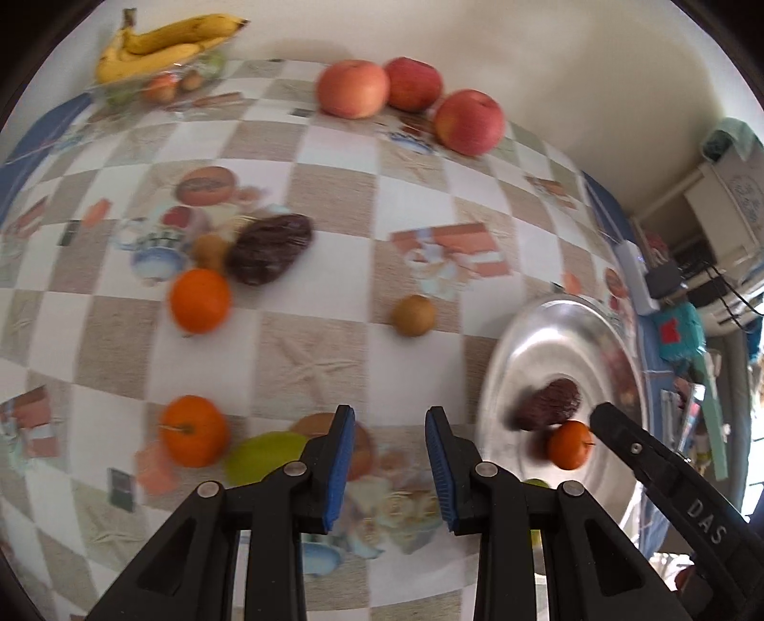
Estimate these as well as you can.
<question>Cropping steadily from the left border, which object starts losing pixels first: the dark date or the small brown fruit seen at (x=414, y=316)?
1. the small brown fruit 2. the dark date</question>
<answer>2</answer>
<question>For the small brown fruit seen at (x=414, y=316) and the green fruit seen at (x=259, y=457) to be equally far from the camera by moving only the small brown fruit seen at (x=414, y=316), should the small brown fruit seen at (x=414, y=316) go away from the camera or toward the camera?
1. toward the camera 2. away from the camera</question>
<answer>1</answer>
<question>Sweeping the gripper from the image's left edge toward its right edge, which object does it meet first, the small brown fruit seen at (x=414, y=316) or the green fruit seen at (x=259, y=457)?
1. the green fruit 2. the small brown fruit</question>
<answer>1</answer>
